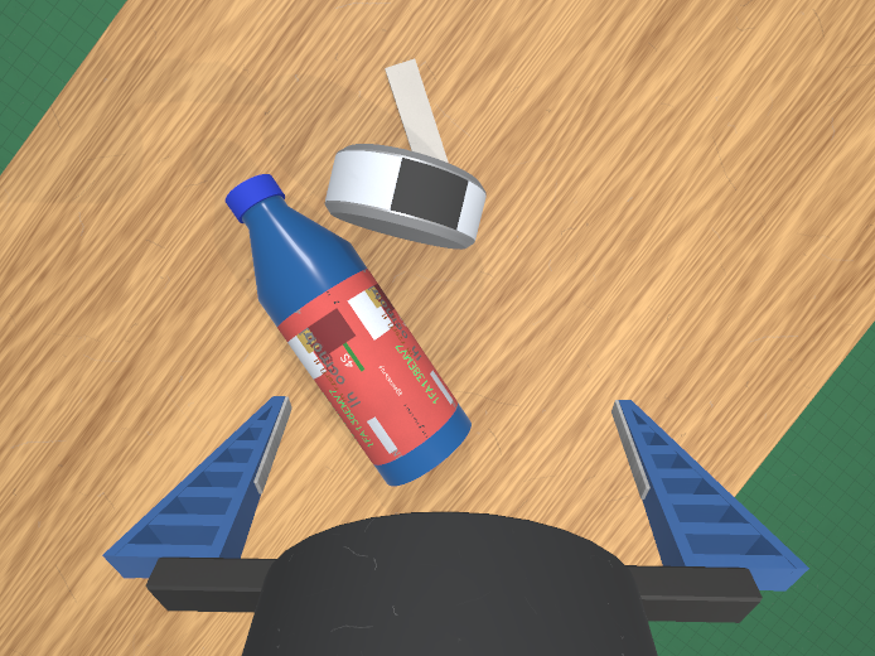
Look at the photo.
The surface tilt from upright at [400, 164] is 85°.
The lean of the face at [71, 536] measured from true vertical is 90°.
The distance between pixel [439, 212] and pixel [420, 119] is 0.10 m.
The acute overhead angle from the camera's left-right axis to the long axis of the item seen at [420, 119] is 72°.
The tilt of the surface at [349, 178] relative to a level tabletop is 40°.
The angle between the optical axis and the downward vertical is 6°.
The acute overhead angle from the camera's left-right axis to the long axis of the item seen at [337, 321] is 56°.
